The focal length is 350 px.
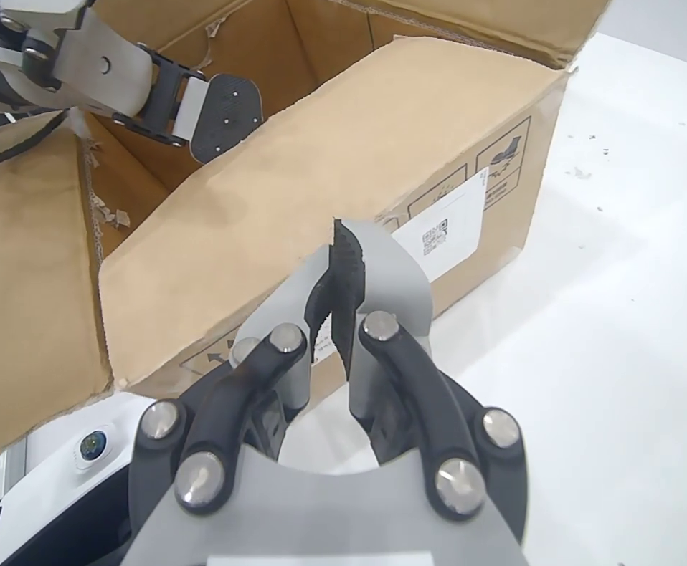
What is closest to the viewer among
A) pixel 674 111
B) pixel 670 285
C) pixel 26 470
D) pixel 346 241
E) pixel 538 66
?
pixel 346 241

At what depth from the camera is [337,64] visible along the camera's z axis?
1.041 feet

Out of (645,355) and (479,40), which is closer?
(479,40)

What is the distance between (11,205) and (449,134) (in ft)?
0.749

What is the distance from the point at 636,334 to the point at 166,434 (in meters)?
0.284

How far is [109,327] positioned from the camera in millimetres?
147

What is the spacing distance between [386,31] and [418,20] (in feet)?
0.119

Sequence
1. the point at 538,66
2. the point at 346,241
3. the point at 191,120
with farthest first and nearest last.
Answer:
the point at 191,120 → the point at 538,66 → the point at 346,241

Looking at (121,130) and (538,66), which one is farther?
(121,130)

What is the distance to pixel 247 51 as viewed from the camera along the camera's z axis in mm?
308

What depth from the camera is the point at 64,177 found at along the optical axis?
18.4 centimetres

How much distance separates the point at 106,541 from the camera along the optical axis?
0.608 meters

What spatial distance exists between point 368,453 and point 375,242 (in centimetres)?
19.7

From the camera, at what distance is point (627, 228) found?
0.261 metres

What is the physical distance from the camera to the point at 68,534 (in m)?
0.571

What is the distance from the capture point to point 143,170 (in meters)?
0.309

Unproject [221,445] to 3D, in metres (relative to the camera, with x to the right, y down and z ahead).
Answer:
(-0.022, 0.029, 0.063)

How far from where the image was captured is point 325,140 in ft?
0.546

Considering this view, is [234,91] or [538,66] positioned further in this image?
[234,91]

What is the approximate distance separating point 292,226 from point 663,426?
25.1 centimetres

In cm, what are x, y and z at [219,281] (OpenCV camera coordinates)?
(-5.4, 0.0, 14.4)

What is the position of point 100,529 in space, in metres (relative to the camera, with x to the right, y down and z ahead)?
(-0.428, 0.435, 0.600)

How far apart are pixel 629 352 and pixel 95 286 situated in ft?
1.042
